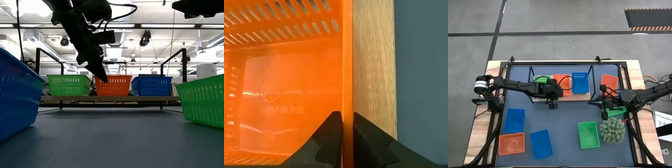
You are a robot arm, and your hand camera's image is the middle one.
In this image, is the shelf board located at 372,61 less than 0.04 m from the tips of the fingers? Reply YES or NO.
NO
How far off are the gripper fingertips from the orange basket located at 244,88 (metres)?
0.117 m
